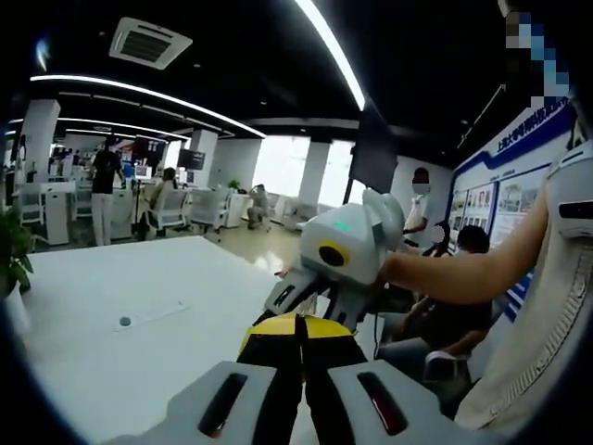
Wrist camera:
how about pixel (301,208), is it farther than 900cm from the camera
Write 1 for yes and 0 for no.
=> 0
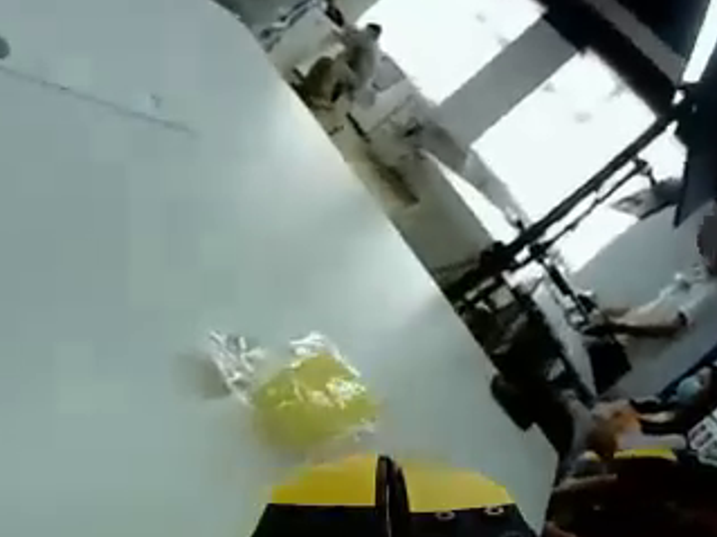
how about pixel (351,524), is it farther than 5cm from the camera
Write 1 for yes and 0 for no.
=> 1
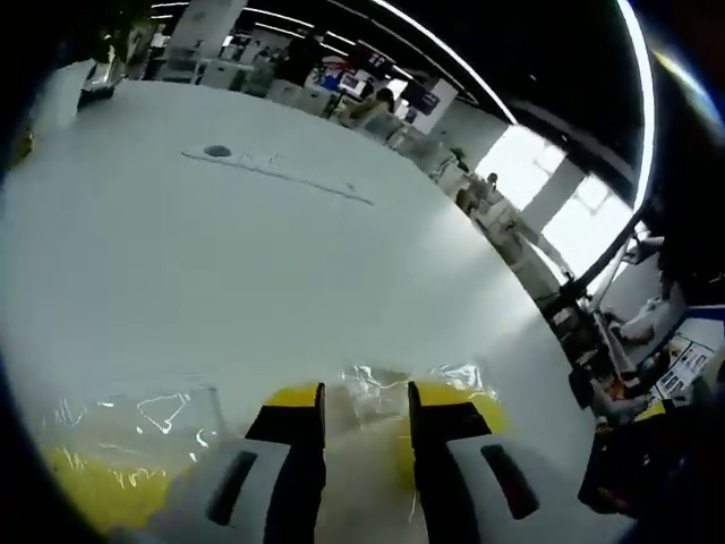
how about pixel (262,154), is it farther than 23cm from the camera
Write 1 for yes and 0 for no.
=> 1
